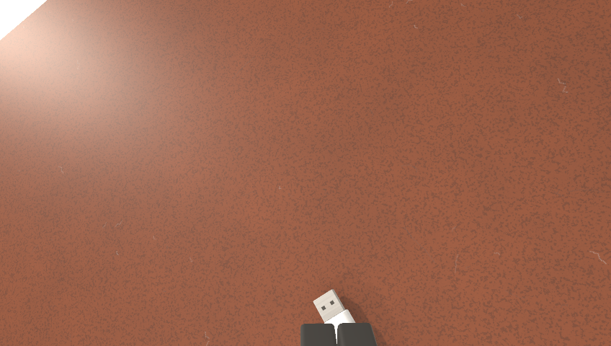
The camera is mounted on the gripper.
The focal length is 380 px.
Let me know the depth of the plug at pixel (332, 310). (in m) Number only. 0.193
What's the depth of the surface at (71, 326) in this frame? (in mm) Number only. 242
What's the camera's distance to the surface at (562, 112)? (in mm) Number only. 192
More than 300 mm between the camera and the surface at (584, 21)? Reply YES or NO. NO
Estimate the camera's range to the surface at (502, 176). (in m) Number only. 0.192
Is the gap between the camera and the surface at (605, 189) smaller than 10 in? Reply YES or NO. YES
